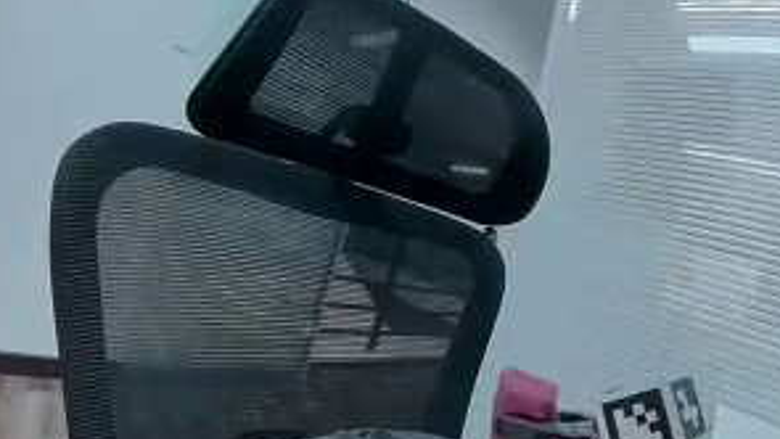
Q1. From this photo, how wide is the headrest @ (345, 83) (metres)?
A1. 0.173 m

Q2. What's the z-distance of the backrest @ (247, 300) from the camera (metres)?
A2. 0.373 m

Q3. For this image, determine the depth of the headrest @ (345, 83). Answer in metres.
A3. 0.339 m

